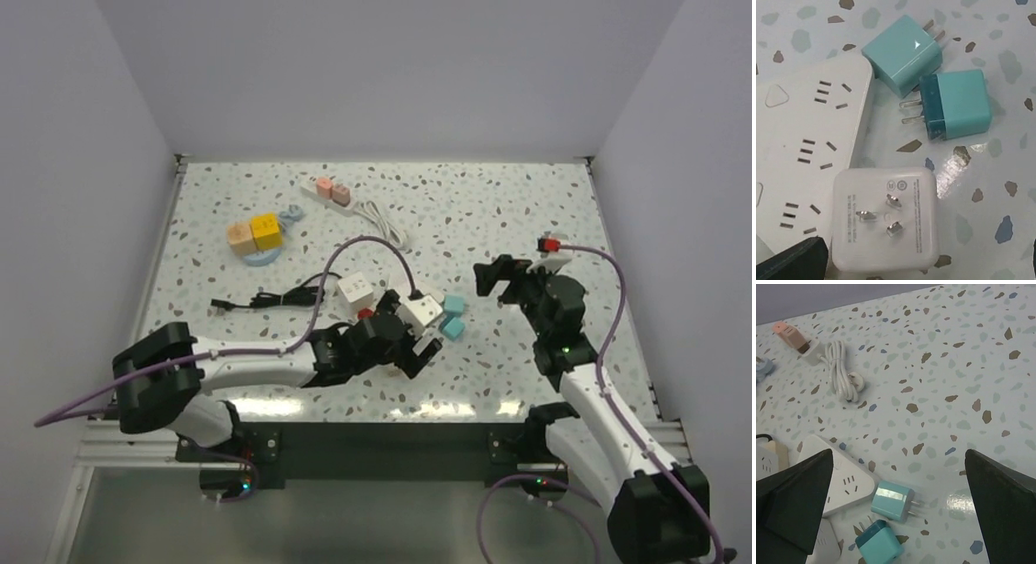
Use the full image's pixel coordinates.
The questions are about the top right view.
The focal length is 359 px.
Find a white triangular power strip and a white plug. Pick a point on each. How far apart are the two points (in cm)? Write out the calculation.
White triangular power strip: pixel (777, 146), depth ~ 22.5 cm
White plug: pixel (886, 220), depth ~ 18.9 cm
Difference across the image ~ 8.6 cm
Depth difference = 22.5 - 18.9 = 3.6 cm
Straight-line distance = sqrt(difference across the image**2 + depth difference**2) = sqrt(8.6**2 + 3.6**2) = 9.3 cm
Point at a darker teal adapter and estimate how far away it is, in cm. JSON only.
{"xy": [956, 104], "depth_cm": 23.9}
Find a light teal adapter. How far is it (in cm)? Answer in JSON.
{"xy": [901, 54], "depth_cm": 24.7}
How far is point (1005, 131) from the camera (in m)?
0.261
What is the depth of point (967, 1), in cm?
28.6
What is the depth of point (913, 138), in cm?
26.3
